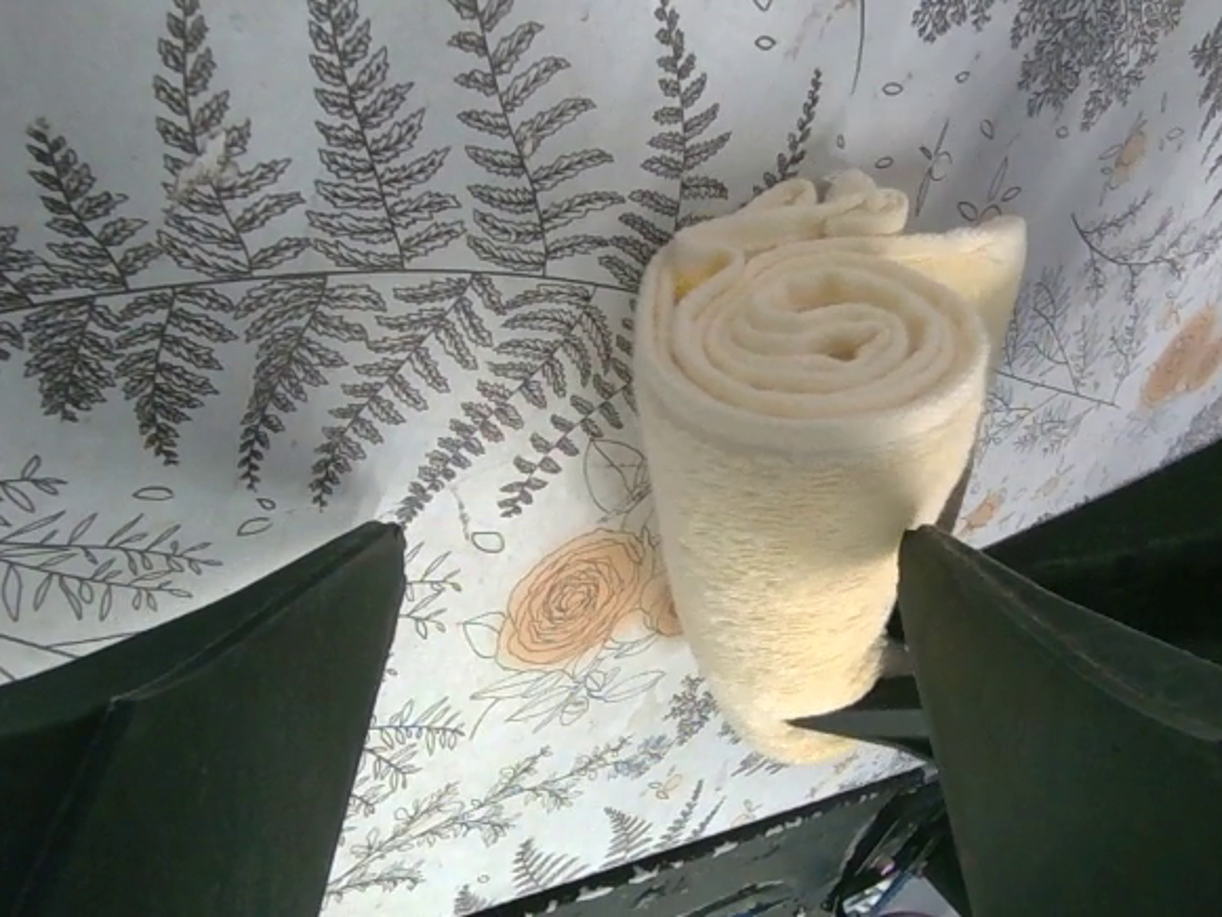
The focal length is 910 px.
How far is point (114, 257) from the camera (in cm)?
10.8
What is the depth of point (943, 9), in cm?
17.1
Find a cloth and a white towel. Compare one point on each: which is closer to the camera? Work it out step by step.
Cloth: at (255, 175), depth: about 11.3 cm
White towel: at (819, 316), depth: about 14.6 cm
Comparison: 11.3 < 14.6
Closer: cloth
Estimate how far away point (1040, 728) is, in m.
0.094
